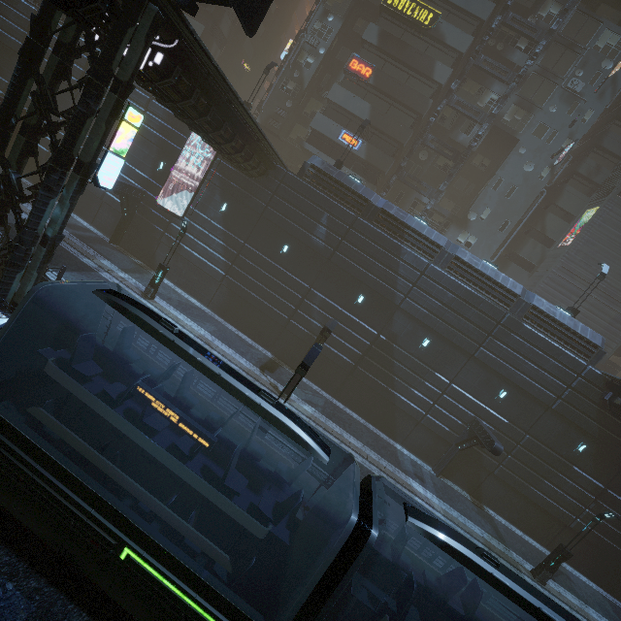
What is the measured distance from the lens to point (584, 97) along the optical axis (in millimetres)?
29312

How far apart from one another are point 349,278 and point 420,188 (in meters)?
18.4

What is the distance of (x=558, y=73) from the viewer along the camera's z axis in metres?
29.6

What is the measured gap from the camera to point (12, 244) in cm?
1081

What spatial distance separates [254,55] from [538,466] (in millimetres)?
55648

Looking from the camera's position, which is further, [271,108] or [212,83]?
[271,108]

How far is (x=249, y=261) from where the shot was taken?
76.7 feet

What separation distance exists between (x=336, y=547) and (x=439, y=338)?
721 inches

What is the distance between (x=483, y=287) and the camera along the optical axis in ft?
69.3

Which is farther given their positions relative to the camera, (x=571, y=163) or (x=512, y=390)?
(x=571, y=163)

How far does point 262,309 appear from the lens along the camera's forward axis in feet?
77.0

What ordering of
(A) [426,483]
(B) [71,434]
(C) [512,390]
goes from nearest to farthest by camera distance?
(B) [71,434] < (A) [426,483] < (C) [512,390]

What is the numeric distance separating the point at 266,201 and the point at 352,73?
1785 cm

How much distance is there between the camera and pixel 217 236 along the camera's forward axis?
77.2 ft

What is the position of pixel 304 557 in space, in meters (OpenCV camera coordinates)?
(-0.14, 5.29, 6.65)

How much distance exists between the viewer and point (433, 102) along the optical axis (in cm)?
3153

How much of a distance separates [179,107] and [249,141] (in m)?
5.00

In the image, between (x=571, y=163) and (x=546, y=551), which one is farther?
(x=571, y=163)

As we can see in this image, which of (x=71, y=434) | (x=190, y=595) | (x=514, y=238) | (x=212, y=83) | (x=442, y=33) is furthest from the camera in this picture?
(x=514, y=238)

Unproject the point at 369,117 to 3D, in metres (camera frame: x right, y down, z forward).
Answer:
(5.65, -18.54, 29.89)

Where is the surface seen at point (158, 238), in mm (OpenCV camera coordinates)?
(-11921, -5675, 24375)

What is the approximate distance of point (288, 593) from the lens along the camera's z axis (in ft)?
20.4

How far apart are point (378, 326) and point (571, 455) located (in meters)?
15.4
